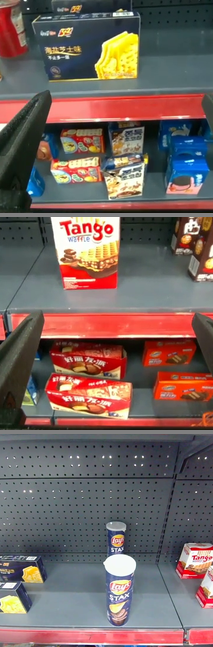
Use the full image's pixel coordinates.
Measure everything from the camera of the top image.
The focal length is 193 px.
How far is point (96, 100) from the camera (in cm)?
32.4
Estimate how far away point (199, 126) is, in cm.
70.1
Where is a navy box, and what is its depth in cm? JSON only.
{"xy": [92, 45], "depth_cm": 31.8}
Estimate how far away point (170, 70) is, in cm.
36.5
